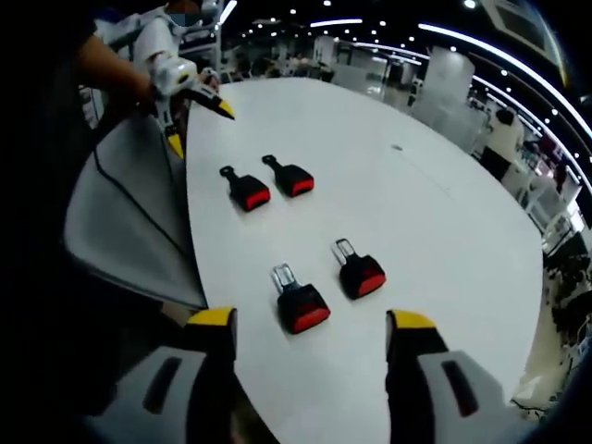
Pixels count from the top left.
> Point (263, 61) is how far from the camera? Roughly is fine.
About 341 centimeters.
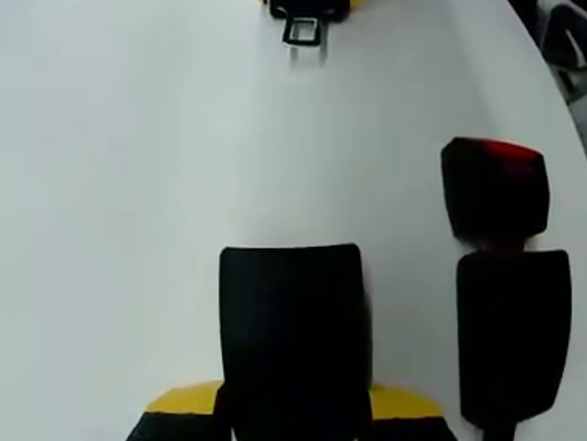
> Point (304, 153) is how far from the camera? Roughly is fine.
About 16 centimeters.
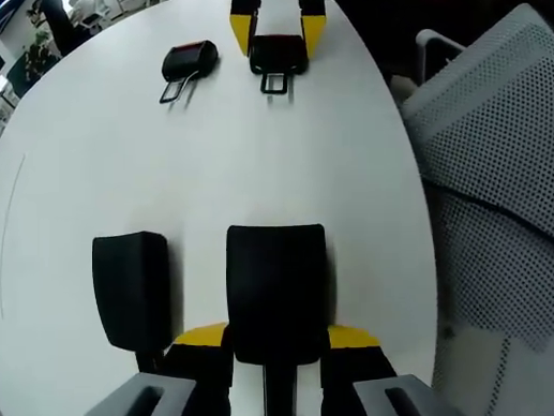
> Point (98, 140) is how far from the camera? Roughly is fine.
About 18 centimeters.
